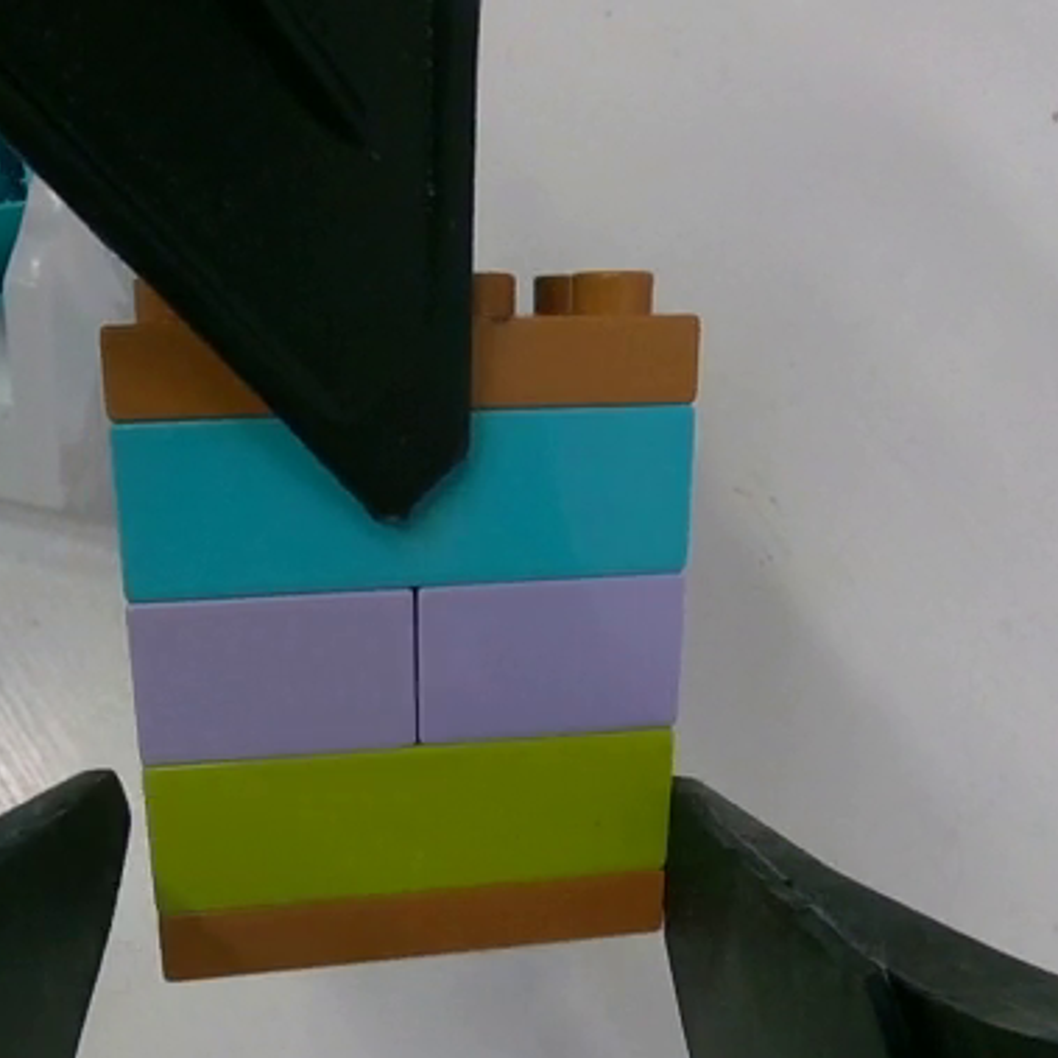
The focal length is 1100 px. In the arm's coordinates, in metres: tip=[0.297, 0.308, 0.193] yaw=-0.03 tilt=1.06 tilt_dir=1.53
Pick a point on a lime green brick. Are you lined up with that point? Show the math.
Lime green brick: pixel (431, 816)
Going straight down, the gripper lands at: (384, 800)
Offset right in the picture ≈ 0.006 m
Offset up in the picture ≈ -0.004 m
Picture right, in the arm's axes = (cos(yaw), sin(yaw)) = (cos(-0.03), sin(-0.03)) = (1.000, -0.030)
Picture up, in the arm's axes = (-sin(yaw), cos(yaw)) = (0.030, 1.000)
Move = offset right × picture right + offset up × picture up = 0.006 × (1.000, -0.030) + (-0.004) × (0.030, 1.000) = (0.006, -0.004) m
New position = tip + move = (0.297, 0.308) + (0.006, -0.004) = (0.303, 0.304) m
Distance to move = √(0.006² + (-0.004)²) = 0.007 m
Lined up (within 0.02 m)? 0.007 < 0.02, so yes
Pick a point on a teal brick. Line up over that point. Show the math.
Teal brick: pixel (230, 509)
Going straight down, the gripper lands at: (384, 800)
Offset right in the picture ≈ -0.015 m
Offset up in the picture ≈ 0.027 m
Picture right, in the arm's axes = (cos(yaw), sin(yaw)) = (cos(-0.03), sin(-0.03)) = (1.000, -0.030)
Picture up, in the arm's axes = (-sin(yaw), cos(yaw)) = (0.030, 1.000)
Move = offset right × picture right + offset up × picture up = -0.015 × (1.000, -0.030) + 0.027 × (0.030, 1.000) = (-0.014, 0.027) m
New position = tip + move = (0.297, 0.308) + (-0.014, 0.027) = (0.283, 0.335) m
Distance to move = √((-0.014)² + 0.027²) = 0.030 m
Lined up already (within 0.02 m)? 0.030 ≥ 0.02, so no
